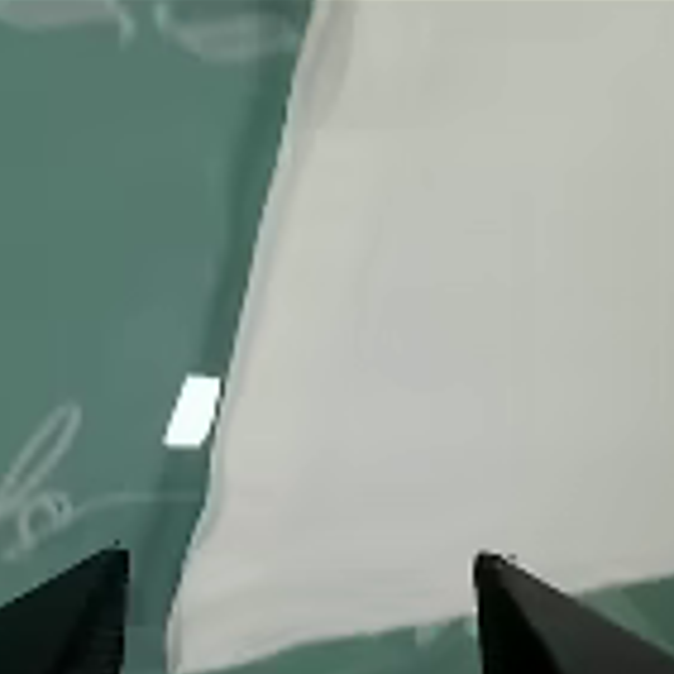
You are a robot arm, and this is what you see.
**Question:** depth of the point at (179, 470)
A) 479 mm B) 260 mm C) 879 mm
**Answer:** B

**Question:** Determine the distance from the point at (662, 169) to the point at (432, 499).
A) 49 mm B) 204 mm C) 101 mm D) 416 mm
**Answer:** C

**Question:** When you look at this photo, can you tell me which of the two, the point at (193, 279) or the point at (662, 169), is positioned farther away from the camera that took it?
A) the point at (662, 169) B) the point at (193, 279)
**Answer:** A

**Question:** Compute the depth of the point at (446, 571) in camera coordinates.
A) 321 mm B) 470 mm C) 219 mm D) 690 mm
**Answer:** A

